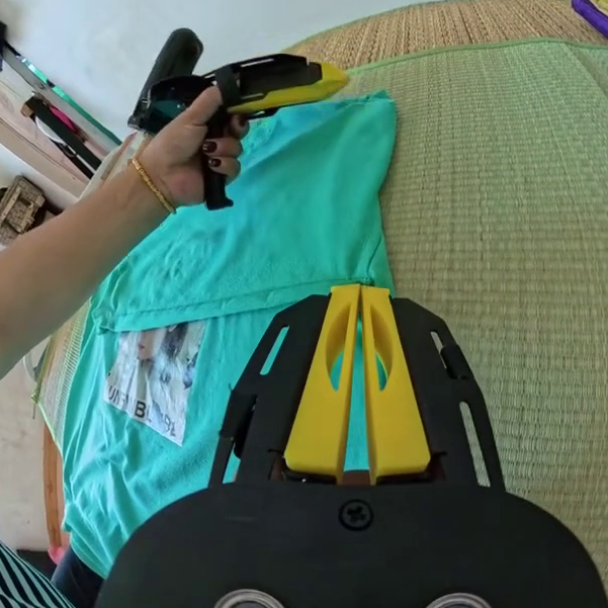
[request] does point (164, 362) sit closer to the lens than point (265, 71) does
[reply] no
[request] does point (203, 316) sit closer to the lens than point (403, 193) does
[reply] no
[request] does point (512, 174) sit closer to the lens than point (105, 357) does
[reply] yes
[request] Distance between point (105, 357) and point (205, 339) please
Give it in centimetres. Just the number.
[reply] 29.5
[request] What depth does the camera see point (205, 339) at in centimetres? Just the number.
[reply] 30.8
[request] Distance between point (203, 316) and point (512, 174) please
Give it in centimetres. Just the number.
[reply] 34.2
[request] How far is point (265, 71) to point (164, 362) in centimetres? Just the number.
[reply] 34.0
